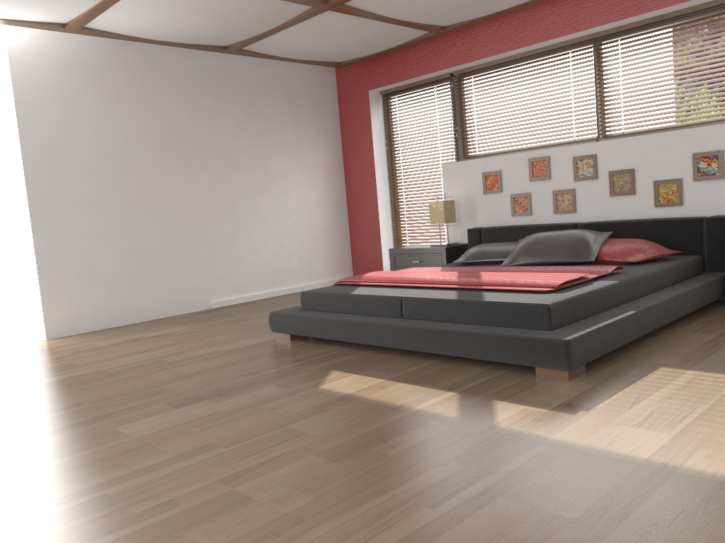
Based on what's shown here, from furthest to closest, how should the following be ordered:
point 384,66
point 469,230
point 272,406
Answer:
1. point 384,66
2. point 469,230
3. point 272,406

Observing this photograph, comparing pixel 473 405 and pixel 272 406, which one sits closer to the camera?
pixel 473 405

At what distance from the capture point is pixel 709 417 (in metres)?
2.17

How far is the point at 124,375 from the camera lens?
357cm

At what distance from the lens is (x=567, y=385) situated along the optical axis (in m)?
2.67

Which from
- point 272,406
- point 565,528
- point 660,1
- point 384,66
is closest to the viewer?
point 565,528

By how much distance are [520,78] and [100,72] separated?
12.0ft

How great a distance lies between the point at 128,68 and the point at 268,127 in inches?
59.5

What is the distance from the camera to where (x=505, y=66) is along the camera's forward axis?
5828 mm

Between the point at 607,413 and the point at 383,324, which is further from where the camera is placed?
the point at 383,324

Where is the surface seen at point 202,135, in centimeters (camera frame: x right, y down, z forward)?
(-152, -130, 597)

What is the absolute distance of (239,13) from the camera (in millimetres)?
4624

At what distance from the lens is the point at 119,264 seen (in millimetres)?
5423

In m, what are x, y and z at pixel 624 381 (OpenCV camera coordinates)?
(1.11, 0.47, 2.66)

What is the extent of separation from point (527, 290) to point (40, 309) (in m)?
3.87

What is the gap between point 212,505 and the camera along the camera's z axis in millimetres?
1823

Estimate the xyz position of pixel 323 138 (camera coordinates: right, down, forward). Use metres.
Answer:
(-0.44, -1.49, 7.02)

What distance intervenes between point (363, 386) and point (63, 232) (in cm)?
337

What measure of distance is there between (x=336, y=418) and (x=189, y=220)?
3863mm

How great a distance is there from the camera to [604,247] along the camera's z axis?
4365 millimetres

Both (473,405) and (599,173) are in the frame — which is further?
(599,173)

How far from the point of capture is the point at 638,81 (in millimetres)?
4963

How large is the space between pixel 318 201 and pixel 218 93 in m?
1.59
